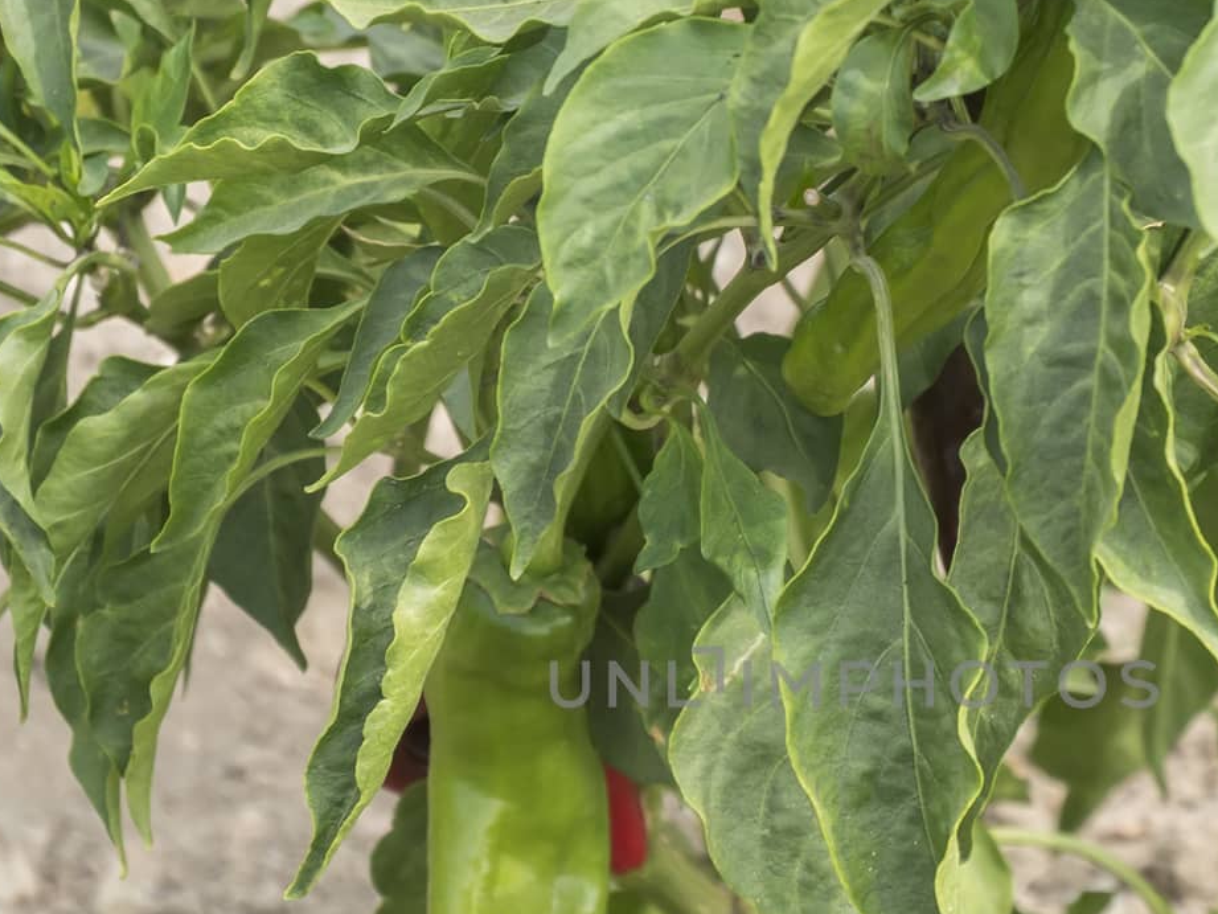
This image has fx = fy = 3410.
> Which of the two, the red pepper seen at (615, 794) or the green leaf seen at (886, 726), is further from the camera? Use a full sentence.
As for the red pepper seen at (615, 794) and the green leaf seen at (886, 726), the farther away is the red pepper.
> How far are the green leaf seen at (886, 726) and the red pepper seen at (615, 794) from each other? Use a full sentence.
In the real scene, the green leaf seen at (886, 726) and the red pepper seen at (615, 794) are separated by 189 mm, point to point.
